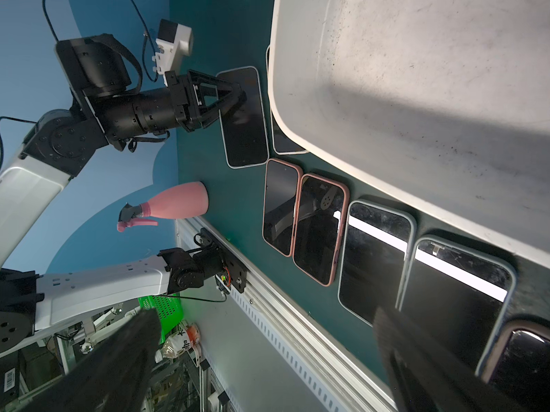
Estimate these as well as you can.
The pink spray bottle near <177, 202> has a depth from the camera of 21 inches.
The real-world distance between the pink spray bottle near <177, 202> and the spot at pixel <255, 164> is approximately 10 inches.
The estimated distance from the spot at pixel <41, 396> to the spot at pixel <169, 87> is 13 inches.
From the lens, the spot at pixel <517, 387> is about 9 inches away.
